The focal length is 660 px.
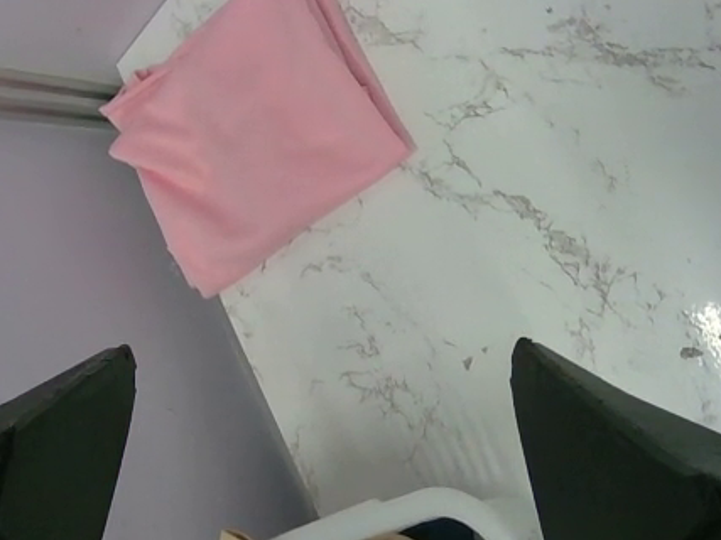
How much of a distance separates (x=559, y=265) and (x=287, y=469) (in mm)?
270

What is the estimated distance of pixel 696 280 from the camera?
0.344m

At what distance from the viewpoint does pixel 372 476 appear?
46.7 cm

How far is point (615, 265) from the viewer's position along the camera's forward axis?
365 mm

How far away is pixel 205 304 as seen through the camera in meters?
0.590

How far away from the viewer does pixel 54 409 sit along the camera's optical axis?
4.10 inches

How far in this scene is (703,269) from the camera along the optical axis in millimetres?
342

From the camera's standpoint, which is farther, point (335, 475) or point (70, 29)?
point (70, 29)

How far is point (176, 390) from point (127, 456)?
73 mm

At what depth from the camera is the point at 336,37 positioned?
1.440 feet

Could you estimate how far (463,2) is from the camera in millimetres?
400

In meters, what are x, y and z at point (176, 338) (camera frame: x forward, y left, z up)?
(0.555, 0.157, -0.058)

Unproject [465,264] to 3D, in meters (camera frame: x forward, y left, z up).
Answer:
(0.414, -0.064, 0.004)

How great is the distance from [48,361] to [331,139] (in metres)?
0.255

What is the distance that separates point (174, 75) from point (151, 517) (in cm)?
32.9

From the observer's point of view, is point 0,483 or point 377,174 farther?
point 377,174

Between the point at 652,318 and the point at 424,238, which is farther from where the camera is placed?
the point at 424,238

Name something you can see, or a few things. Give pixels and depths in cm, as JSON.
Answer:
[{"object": "pale pink t-shirt", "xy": [250, 105], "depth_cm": 46.4}]
